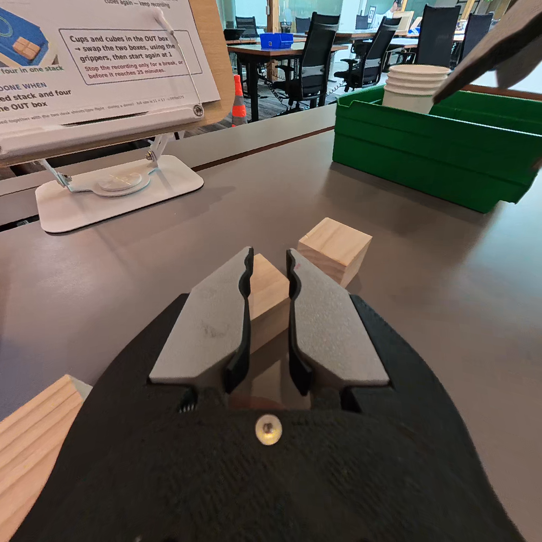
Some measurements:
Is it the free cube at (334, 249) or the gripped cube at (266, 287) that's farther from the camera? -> The free cube
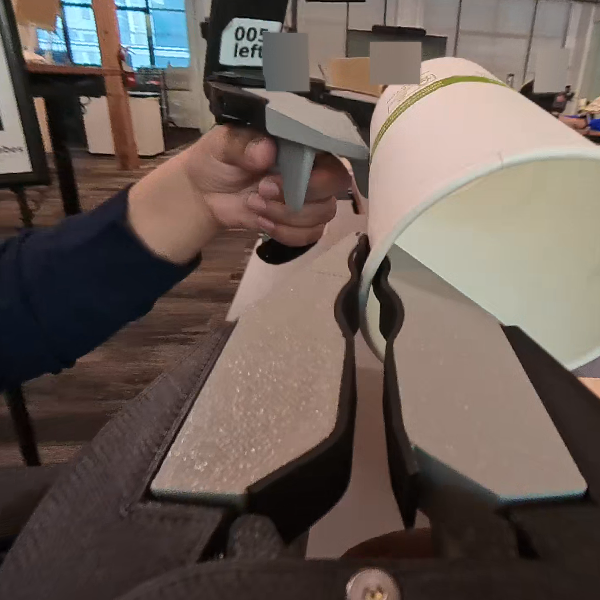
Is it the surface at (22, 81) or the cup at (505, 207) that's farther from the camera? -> The surface at (22, 81)
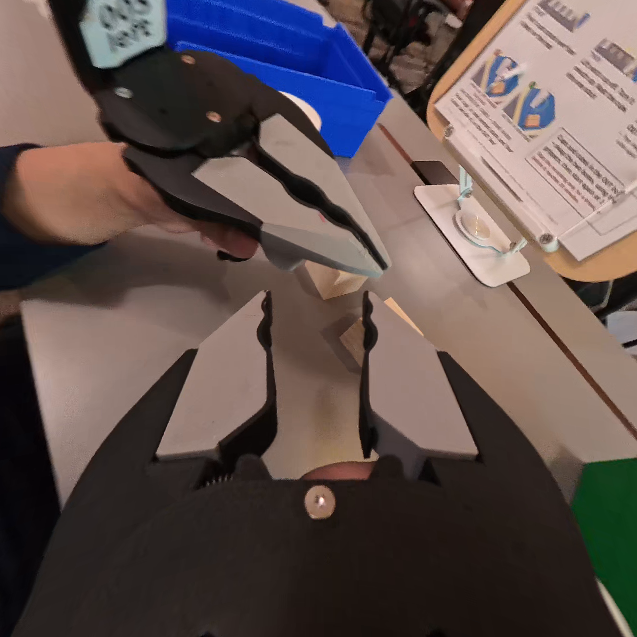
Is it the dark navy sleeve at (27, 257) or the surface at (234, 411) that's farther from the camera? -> The dark navy sleeve at (27, 257)
